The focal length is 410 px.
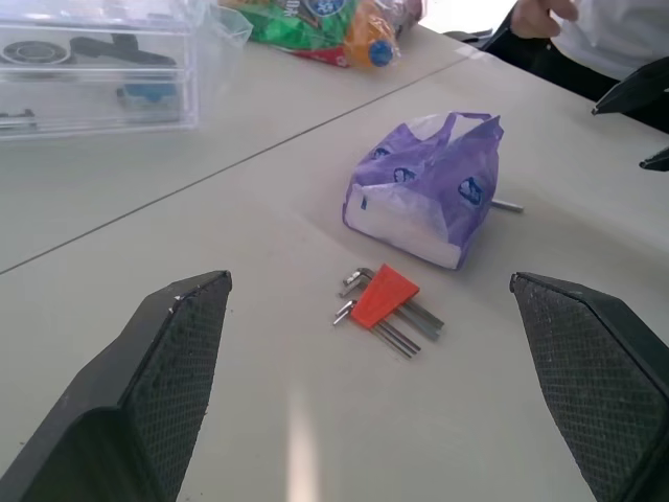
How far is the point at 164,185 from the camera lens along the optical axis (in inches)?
12.10

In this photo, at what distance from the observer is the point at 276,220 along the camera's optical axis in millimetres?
304

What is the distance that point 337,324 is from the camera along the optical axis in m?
0.246

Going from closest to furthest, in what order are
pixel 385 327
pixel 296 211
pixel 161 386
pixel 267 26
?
1. pixel 161 386
2. pixel 385 327
3. pixel 296 211
4. pixel 267 26

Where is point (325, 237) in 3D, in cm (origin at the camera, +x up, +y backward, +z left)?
(1.0, -30.0, 0.8)

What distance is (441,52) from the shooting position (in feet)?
2.281

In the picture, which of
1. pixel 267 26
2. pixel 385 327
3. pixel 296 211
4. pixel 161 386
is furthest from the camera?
pixel 267 26

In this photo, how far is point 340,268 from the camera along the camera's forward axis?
0.281 meters

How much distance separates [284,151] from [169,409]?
1.072 ft

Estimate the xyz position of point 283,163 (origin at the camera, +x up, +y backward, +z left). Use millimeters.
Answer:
(76, -357, 46)

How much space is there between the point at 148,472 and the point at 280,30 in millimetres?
569

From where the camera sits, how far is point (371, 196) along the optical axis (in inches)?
11.47

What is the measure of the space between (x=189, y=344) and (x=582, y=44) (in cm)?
83.8

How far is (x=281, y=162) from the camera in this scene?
1.174 ft

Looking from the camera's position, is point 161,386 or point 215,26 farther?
point 215,26

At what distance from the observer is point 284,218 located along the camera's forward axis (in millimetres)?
307

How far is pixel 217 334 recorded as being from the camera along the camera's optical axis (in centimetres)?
9.3

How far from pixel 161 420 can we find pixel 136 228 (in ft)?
0.762

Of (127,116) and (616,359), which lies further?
(127,116)

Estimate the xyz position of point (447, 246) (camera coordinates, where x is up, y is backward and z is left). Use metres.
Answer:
(0.004, -0.285, -0.077)

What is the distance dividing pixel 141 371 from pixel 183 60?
33.3 cm

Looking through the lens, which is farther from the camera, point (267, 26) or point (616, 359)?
point (267, 26)

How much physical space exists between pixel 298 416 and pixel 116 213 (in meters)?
0.183
